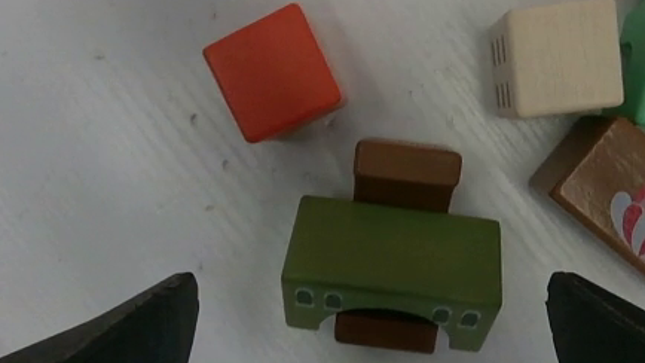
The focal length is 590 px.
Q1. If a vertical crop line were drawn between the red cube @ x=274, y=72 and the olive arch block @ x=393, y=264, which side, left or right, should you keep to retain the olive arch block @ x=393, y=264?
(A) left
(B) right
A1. (B) right

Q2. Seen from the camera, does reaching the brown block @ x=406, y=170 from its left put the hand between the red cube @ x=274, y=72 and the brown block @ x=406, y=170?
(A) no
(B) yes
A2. (B) yes

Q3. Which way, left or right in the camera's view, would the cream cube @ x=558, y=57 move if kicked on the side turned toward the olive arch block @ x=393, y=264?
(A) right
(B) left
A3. (A) right

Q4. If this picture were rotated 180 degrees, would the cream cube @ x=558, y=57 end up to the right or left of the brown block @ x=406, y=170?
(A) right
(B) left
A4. (B) left

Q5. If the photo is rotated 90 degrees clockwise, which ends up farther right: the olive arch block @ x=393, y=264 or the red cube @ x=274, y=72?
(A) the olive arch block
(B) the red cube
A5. (B) the red cube

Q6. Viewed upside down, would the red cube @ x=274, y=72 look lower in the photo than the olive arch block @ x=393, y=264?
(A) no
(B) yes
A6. (B) yes

